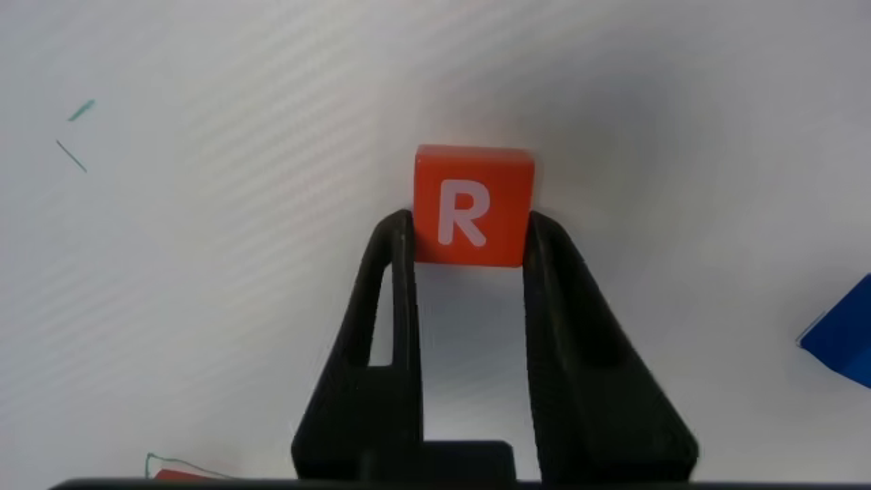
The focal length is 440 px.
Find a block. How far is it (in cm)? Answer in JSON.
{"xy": [472, 181], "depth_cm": 10.8}
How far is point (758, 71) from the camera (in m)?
0.110
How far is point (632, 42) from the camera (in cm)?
10.8
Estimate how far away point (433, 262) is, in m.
0.118
